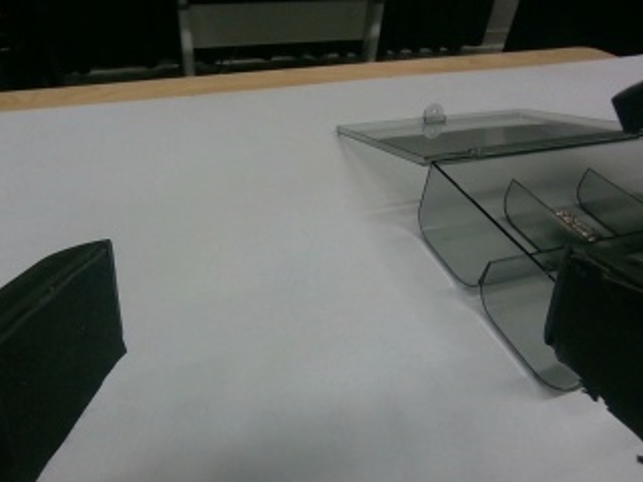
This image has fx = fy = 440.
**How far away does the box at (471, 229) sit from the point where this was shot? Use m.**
Approximately 0.21 m.

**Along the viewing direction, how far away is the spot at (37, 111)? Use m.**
Approximately 0.34 m.

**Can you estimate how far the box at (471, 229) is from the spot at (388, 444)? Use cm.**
Approximately 11 cm.

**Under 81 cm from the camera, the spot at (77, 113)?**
Yes.

